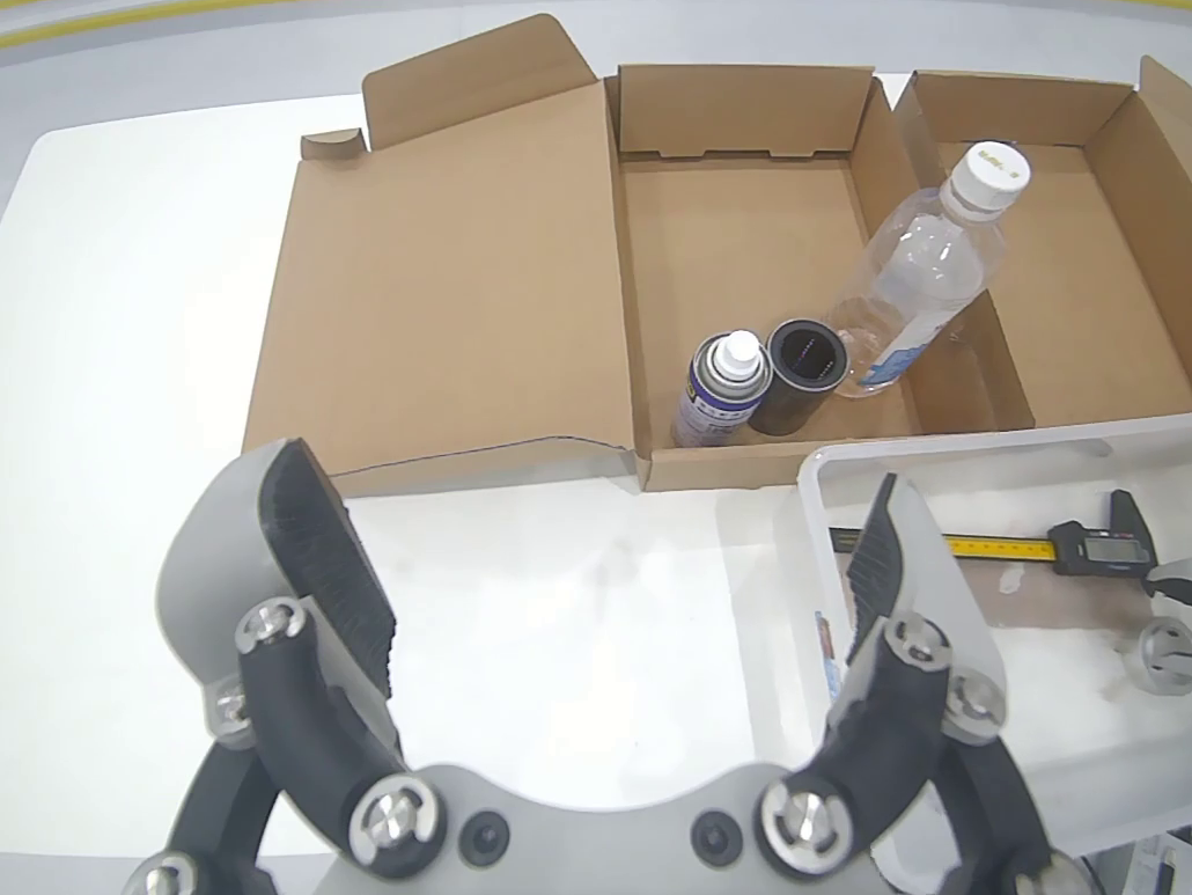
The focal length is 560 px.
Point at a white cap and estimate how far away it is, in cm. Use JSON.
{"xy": [988, 178], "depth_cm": 23.5}
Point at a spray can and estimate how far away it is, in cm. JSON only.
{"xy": [731, 365], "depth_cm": 29.0}
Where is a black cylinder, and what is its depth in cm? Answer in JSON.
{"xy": [809, 357], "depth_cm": 34.3}
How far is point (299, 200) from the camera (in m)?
0.46
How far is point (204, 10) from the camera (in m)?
1.83
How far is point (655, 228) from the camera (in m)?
0.45
